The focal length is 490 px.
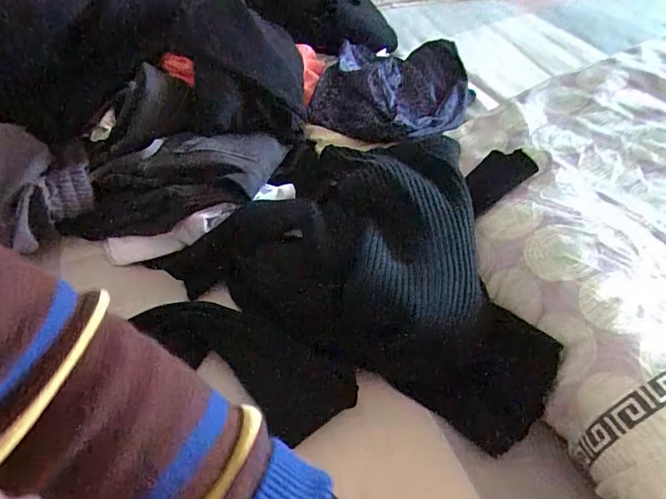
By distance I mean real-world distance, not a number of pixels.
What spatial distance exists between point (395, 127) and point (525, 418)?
39.9 cm

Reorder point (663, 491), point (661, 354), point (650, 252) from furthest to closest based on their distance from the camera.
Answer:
point (650, 252), point (661, 354), point (663, 491)

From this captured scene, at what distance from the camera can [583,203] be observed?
46.0cm

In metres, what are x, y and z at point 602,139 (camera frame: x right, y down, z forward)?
(0.286, -0.117, 0.518)

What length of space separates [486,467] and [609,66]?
506 millimetres

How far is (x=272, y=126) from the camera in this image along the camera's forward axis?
0.655 metres

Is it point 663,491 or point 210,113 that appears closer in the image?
point 663,491

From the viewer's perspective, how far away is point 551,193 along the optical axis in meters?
0.477

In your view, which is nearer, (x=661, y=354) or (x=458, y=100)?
(x=661, y=354)

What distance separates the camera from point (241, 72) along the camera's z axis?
613 mm

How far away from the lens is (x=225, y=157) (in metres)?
0.565

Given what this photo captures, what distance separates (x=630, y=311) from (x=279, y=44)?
0.573 meters

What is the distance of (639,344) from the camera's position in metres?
0.359

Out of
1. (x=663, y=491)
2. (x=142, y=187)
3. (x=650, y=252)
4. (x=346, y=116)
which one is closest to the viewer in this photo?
(x=663, y=491)

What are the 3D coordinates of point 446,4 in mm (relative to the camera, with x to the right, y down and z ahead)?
(250, -541, 1075)

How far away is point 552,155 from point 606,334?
217mm

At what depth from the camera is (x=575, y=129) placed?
21.34 inches

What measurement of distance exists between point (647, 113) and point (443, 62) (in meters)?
0.323

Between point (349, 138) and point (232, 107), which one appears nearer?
point (232, 107)

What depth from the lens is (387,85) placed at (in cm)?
70.4

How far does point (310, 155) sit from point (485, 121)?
229mm

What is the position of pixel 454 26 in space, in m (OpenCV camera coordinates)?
(0.270, -0.495, 1.086)

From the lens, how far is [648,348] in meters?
0.357
